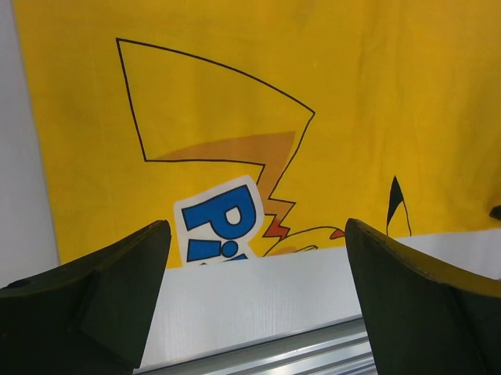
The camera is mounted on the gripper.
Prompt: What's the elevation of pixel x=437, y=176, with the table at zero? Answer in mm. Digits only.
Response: 0

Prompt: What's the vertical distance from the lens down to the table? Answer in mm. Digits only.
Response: 257

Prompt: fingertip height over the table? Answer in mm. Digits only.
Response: 129

